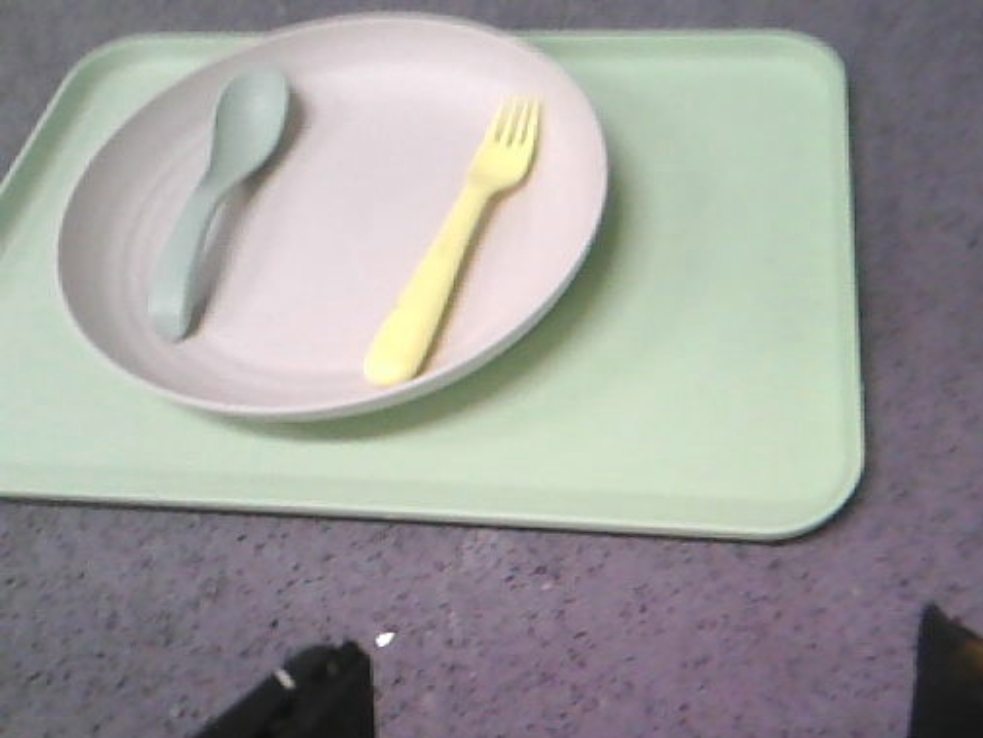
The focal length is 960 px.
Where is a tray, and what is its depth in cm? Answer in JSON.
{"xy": [682, 400], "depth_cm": 35.6}
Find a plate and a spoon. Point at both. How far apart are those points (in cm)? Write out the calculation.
Plate: pixel (318, 248), depth ~ 41.0 cm
Spoon: pixel (254, 106), depth ~ 43.7 cm
Offset across the image ~ 7.9 cm
Depth offset = 43.7 - 41.0 = 2.7 cm
Total distance = sqrt(offset across the image**2 + depth offset**2) = sqrt(7.9**2 + 2.7**2) = 8.3 cm
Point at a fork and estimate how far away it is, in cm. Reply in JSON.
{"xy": [499, 166], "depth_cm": 42.1}
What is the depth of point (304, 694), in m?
0.10
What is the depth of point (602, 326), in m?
0.38
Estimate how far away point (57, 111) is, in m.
0.46
